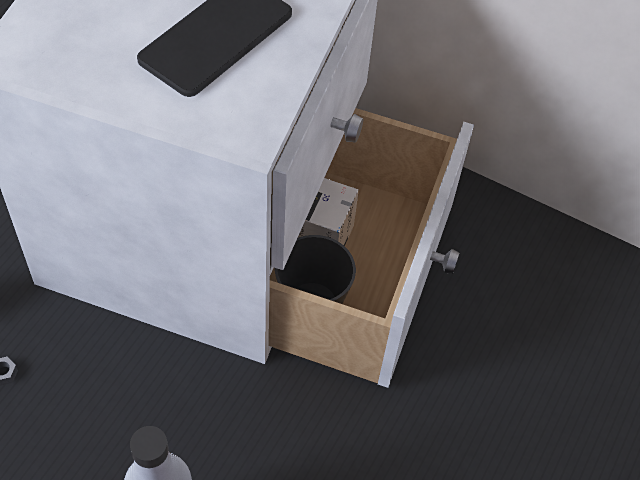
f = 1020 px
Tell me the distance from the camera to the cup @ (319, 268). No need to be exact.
115cm.
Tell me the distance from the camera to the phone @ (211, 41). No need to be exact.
91cm.
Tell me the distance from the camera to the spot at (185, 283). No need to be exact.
105cm.
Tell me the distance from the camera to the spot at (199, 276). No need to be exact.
102cm.
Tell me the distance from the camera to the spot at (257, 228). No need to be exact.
91cm.
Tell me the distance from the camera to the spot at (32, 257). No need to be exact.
112cm.
